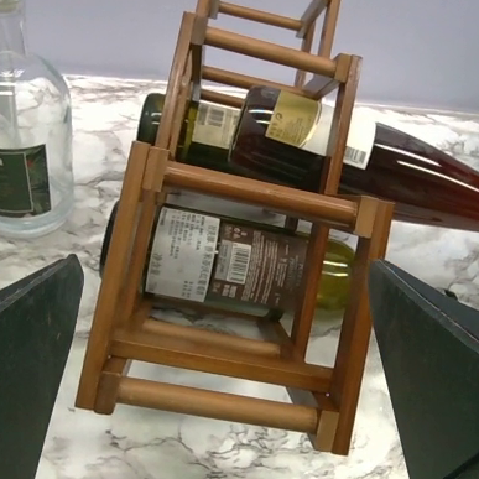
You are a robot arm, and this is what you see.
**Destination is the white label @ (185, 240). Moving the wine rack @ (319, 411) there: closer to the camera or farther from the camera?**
farther

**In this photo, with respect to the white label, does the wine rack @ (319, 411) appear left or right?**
right

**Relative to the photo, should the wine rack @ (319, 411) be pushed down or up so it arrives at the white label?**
up

